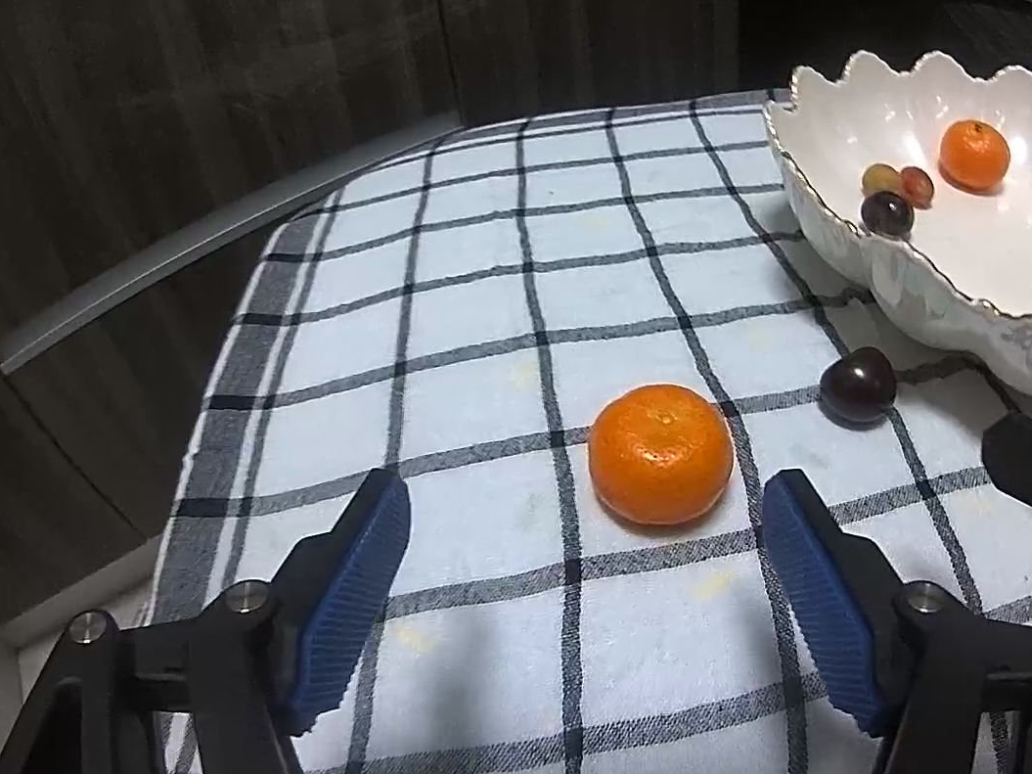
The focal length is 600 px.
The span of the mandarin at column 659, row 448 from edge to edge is 0.04 meters.
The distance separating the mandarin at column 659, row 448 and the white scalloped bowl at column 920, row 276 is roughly 0.10 meters.
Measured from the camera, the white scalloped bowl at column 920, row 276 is 0.17 meters away.
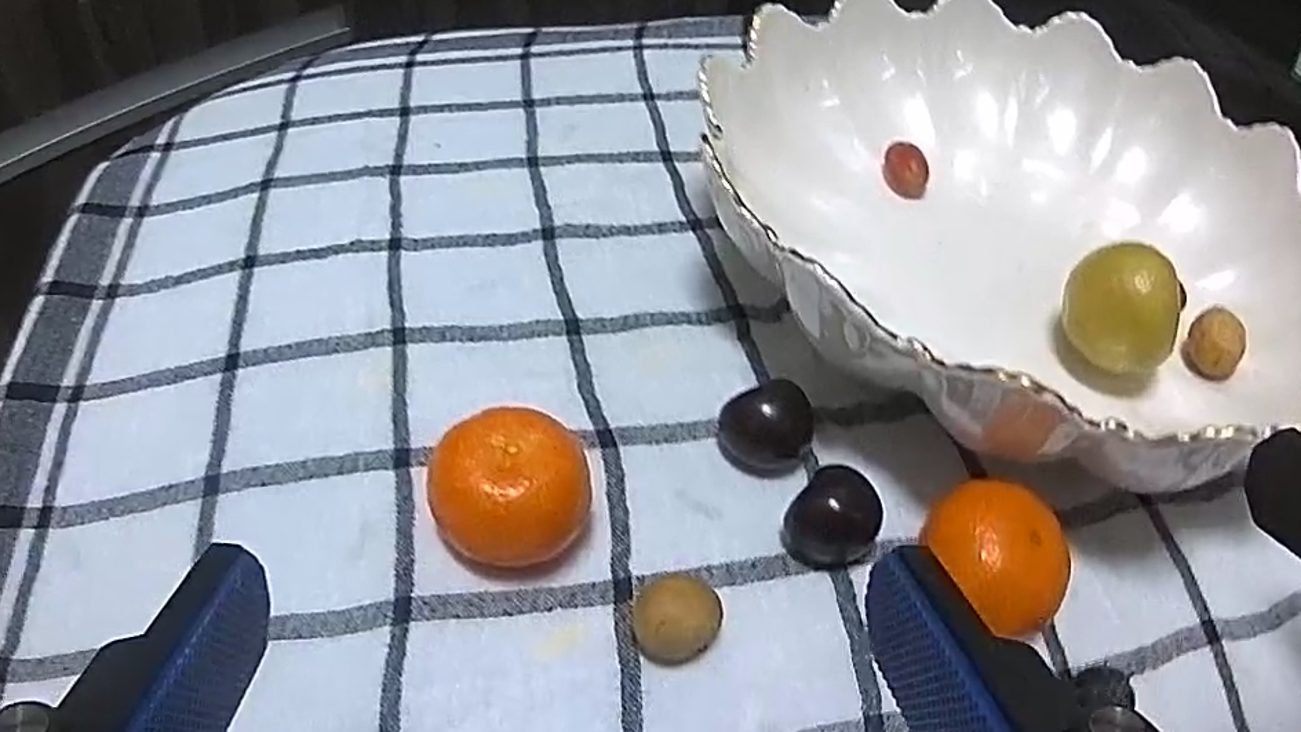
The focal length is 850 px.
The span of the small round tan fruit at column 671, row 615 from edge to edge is 0.02 meters.
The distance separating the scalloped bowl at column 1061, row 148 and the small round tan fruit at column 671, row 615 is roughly 0.31 meters.
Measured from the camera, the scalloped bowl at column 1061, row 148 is 0.35 meters away.
